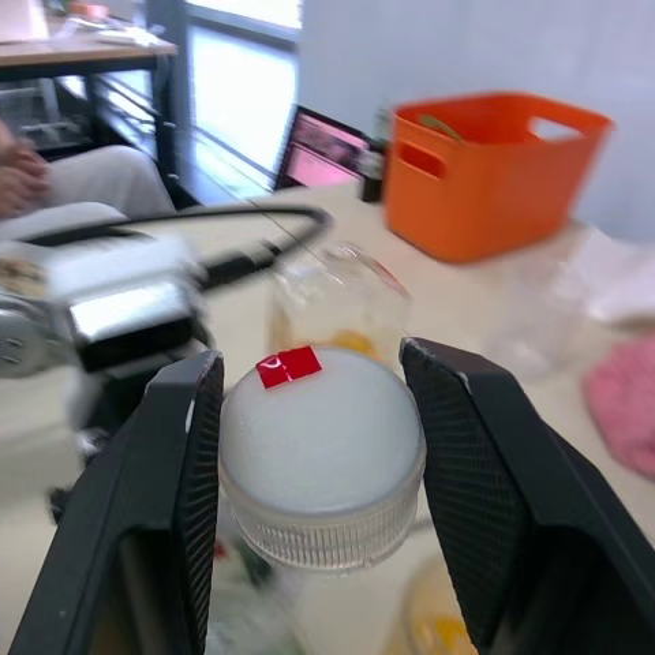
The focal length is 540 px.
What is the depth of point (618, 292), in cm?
55.0
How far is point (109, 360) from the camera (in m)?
0.185
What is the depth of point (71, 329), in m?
0.185
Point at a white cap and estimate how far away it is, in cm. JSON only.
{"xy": [321, 449], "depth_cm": 8.7}
